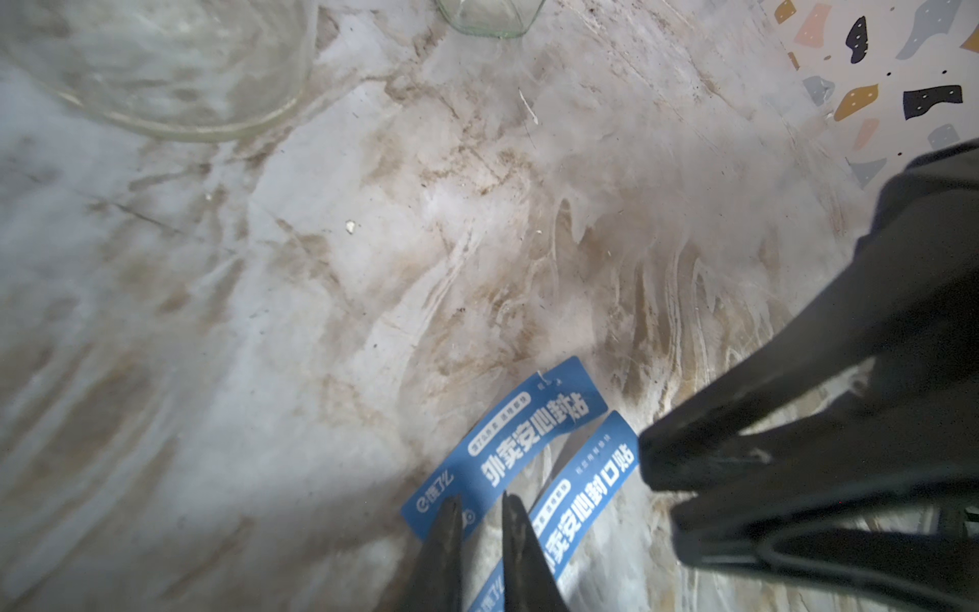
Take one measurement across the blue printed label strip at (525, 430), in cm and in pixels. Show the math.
Actual size ≈ 7.7 cm
Opposite edges: (414, 532), (588, 375)
Apparent size = √((588 - 414)² + (532 - 375)²) = 234 px
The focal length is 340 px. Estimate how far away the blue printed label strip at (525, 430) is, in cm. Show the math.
Depth = focal length · actual size / apparent size = 340 · 7.7 / 234 = 11.2 cm
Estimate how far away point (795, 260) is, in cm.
25.9
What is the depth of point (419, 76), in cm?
13.9
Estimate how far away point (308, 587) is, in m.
0.079
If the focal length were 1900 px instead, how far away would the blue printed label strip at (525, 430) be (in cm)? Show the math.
Depth = focal length · actual size / apparent size = 1900 · 7.7 / 234 = 62.5 cm
